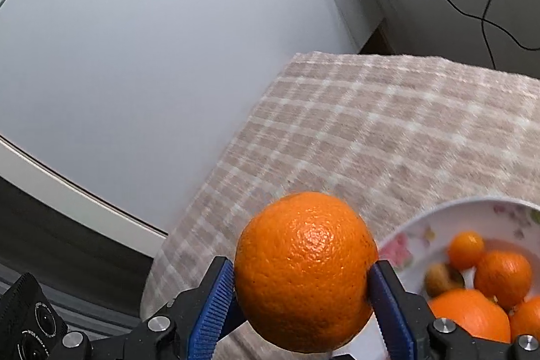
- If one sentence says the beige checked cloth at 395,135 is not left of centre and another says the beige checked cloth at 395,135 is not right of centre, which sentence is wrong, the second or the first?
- the second
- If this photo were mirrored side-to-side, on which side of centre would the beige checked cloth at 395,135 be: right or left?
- left
